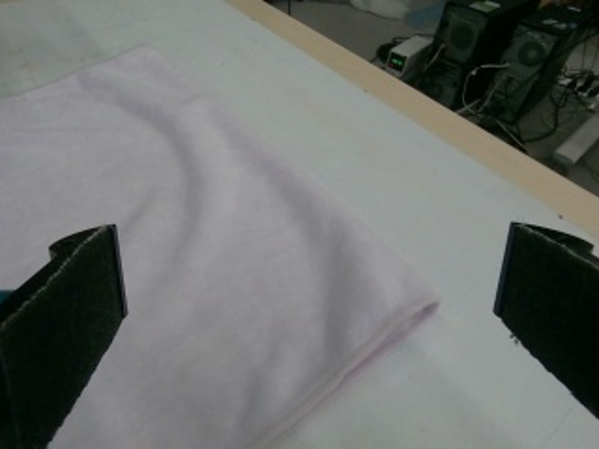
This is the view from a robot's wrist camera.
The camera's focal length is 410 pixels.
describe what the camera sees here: A pale lilac cloth lies folded on a white tabletop between two dark gripper fingers, with black computer equipment and cables on the floor behind.
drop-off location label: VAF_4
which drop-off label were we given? VAF_4
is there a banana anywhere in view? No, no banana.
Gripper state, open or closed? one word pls Open
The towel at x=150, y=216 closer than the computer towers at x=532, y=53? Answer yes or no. Yes
